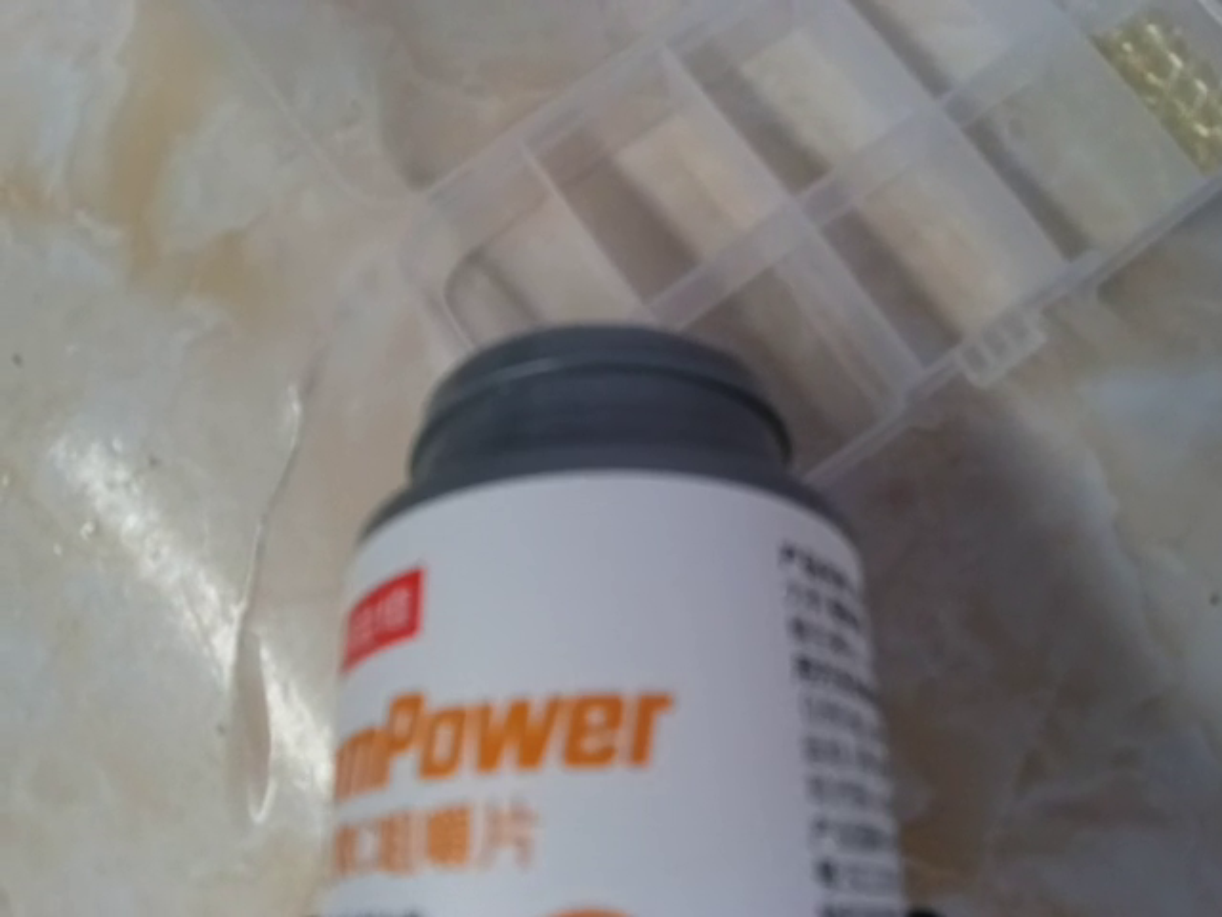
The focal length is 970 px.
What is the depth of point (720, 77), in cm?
15.4
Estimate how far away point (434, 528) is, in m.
0.082
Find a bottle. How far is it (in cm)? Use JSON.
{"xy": [608, 705], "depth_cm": 7.0}
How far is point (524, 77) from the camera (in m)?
0.159
